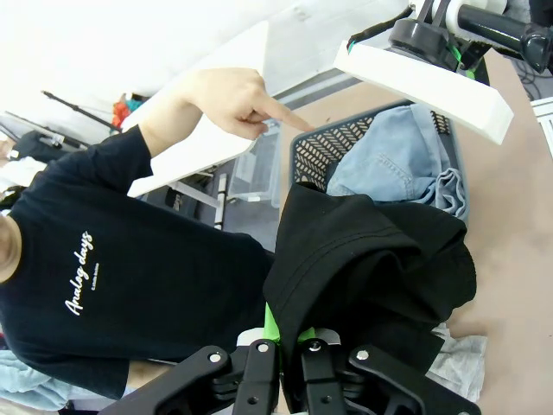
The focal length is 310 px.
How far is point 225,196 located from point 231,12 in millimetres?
1248

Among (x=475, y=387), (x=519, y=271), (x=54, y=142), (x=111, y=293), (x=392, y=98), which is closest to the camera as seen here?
(x=475, y=387)

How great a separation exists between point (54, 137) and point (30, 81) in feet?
1.993

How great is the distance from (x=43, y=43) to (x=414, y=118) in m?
2.332

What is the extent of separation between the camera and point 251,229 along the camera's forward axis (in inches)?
78.87

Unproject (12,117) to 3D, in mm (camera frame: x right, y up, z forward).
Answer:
(-2528, 853, 2140)

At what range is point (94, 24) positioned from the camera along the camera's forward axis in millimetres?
1462

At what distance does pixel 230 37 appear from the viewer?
65.67 inches

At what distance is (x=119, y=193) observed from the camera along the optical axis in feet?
1.912

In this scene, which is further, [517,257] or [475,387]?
[517,257]

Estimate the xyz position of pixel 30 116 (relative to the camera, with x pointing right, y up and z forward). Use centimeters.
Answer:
(-242.4, 88.7, 232.2)

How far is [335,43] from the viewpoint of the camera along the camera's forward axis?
168.1cm

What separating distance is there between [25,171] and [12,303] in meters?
2.372

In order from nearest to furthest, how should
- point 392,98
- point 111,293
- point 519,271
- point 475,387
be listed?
1. point 475,387
2. point 519,271
3. point 111,293
4. point 392,98

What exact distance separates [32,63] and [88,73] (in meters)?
0.517

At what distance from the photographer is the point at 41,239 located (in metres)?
0.437

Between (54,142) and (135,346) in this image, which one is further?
(54,142)

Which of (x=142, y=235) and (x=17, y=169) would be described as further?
(x=17, y=169)

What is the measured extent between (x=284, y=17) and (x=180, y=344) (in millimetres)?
1649

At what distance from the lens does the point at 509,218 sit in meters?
0.421

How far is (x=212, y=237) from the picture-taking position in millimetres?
706

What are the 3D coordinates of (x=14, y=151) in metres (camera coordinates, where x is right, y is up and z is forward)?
(-2.447, 0.508, 2.158)

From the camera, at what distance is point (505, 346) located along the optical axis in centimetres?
36.3
